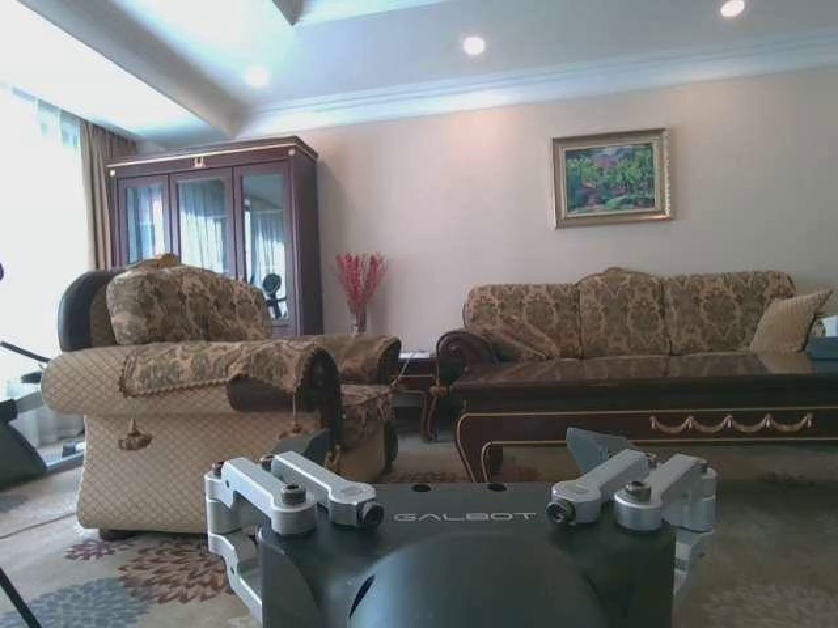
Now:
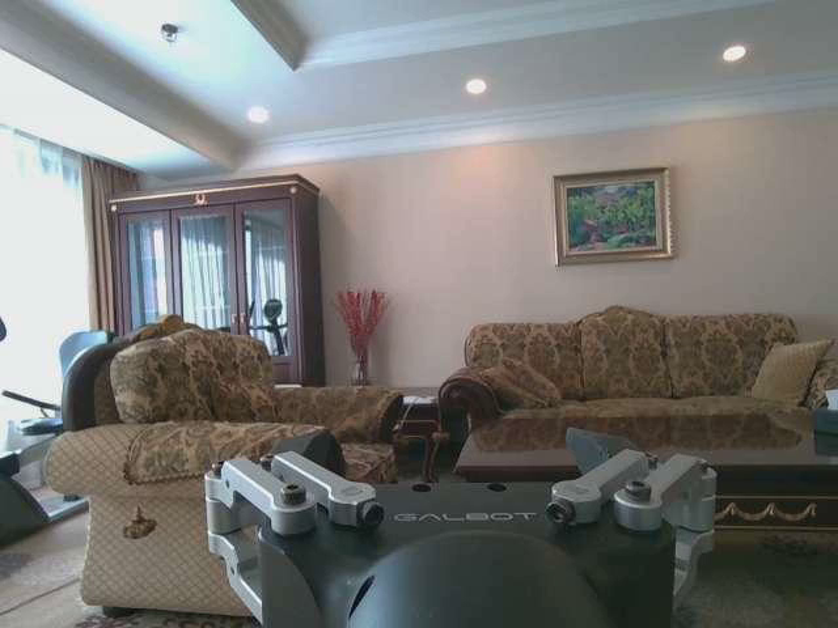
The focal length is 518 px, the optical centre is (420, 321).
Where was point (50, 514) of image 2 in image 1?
[48, 464]
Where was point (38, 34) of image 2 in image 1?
out of view
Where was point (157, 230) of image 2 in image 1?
[156, 195]
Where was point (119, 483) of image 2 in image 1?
[115, 398]
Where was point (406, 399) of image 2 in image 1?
[404, 353]
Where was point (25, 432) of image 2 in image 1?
[24, 380]
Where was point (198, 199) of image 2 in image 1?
[196, 162]
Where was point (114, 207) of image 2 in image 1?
[113, 172]
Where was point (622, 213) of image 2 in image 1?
[621, 175]
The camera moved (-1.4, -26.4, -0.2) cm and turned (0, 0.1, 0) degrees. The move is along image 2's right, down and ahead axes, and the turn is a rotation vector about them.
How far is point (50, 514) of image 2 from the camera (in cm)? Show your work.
Same point in image 1: (48, 464)
Lens distortion: small
Corrected for the turn = (48, 464) rotated by (0, -0.1, 0) degrees = (47, 464)
Parallax in y = 464 - 514 = -50 px
Pixels from centre = 464 - 321 = 143 px
Depth = (focal length * move down - pixels from centre * move ahead) / parallax = (518 * (-26.4) - 143 * (-0.2)) / (-50) = (-13675.2 - (-28.6)) / (-50) = -13646.6 / (-50) = 272.9 cm
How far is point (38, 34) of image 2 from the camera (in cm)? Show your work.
Same point in image 1: out of view, so can't triangulate
Depth by eye ~ 244.2 cm
